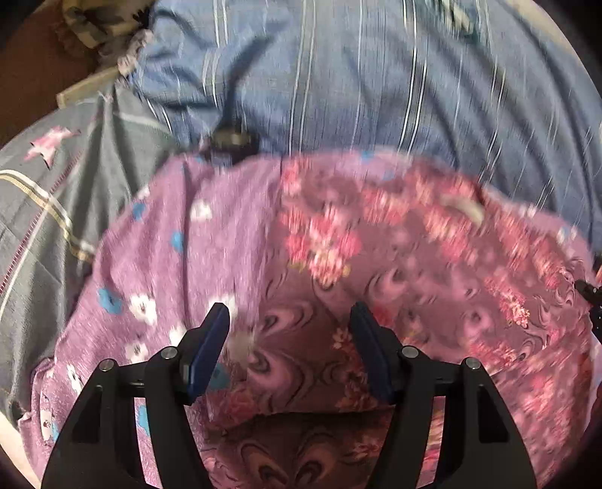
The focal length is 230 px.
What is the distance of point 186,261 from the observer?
0.203 metres

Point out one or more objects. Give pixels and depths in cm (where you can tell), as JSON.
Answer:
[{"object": "pink star", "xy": [47, 145]}, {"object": "small pink-maroon floral garment", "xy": [395, 263]}, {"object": "blue striped bedsheet", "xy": [358, 75], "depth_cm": 22.0}]

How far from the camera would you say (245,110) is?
278mm

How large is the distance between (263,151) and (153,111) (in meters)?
0.201

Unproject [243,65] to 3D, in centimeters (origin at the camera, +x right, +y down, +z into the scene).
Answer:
(-6.3, -25.0, 24.4)

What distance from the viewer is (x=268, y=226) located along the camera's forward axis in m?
0.222

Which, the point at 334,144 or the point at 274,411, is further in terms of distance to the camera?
the point at 334,144

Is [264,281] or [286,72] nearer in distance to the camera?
[264,281]

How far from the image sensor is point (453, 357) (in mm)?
110

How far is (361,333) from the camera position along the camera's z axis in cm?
9.8

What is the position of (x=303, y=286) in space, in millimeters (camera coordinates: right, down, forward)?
(10, 30, 172)

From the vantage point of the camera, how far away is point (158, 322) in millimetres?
163

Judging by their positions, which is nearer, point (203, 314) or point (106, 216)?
point (203, 314)

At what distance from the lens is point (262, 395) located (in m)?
0.119

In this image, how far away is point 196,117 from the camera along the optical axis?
0.283 meters

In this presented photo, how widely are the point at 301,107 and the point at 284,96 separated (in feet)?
0.093

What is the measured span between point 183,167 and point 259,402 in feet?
0.970

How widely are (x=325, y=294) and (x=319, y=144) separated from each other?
207 mm
